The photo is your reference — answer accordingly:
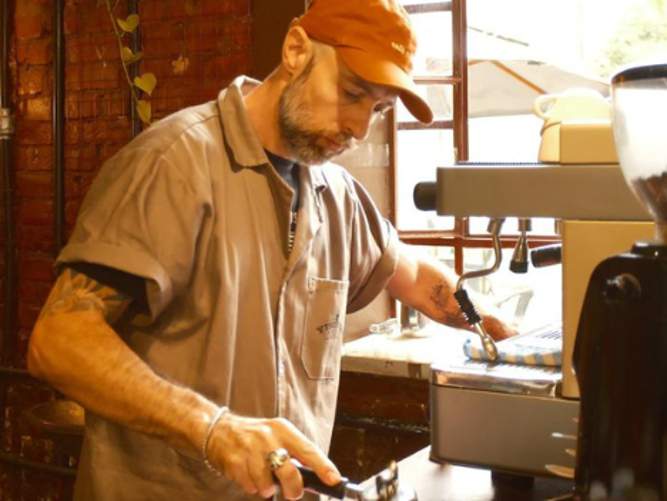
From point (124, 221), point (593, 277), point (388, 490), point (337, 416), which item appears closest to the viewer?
point (593, 277)

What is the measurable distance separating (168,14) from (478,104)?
898mm

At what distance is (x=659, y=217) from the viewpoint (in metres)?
1.05

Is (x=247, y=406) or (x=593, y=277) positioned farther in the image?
(x=247, y=406)

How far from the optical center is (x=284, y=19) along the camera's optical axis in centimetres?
271

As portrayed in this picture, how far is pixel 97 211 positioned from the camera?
1.72m

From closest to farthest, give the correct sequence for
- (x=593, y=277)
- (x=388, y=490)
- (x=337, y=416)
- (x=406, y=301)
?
(x=593, y=277), (x=388, y=490), (x=406, y=301), (x=337, y=416)

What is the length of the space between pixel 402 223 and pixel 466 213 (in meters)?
1.56

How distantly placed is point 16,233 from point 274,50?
1.10 m

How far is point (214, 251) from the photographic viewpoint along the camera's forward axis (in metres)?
1.80

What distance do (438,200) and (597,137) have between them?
225 millimetres

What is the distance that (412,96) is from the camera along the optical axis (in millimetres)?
1924

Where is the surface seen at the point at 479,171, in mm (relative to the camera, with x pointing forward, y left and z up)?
(1359, -189, 102)

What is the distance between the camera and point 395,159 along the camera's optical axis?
2867mm

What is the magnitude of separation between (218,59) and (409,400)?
1.05 meters

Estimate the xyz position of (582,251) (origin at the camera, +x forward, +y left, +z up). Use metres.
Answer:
(1.34, -0.31, 0.00)

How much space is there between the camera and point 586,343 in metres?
1.03

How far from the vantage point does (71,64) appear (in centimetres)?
310

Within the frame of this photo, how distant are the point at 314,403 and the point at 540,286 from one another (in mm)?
2325

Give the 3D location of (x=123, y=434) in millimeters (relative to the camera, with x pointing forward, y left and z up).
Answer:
(1849, 373, -326)

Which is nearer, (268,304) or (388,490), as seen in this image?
(388,490)

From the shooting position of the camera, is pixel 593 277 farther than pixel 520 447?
No

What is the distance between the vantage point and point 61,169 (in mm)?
3125
